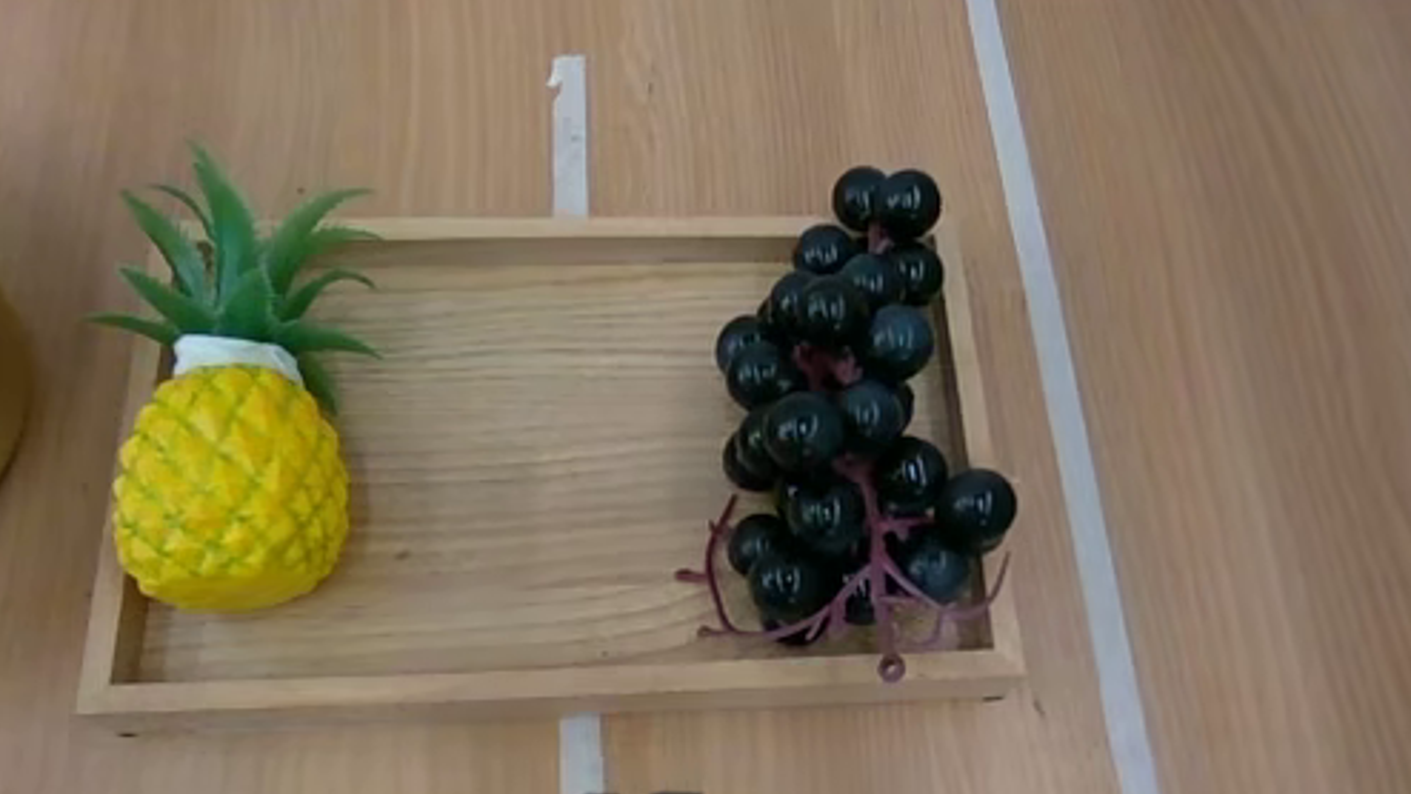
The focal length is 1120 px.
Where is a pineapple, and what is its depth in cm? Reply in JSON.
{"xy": [232, 486], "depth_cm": 27.9}
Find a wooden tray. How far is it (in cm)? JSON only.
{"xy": [538, 426], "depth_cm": 35.3}
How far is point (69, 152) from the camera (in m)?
0.388
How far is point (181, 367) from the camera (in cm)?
30.0
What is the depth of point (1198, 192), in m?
0.416
